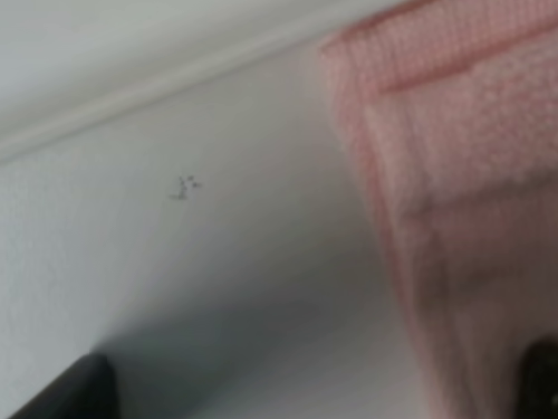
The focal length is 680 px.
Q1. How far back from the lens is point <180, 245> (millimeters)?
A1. 116 millimeters from the camera.

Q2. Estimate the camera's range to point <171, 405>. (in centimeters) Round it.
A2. Maybe 12 centimeters.

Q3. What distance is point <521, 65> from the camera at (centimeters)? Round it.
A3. I'd say 10 centimeters.

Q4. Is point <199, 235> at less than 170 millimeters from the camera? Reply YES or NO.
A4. YES

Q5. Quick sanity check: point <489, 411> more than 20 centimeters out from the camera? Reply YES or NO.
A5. NO

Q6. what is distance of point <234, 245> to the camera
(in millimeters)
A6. Point <234, 245> sits about 116 millimeters away.

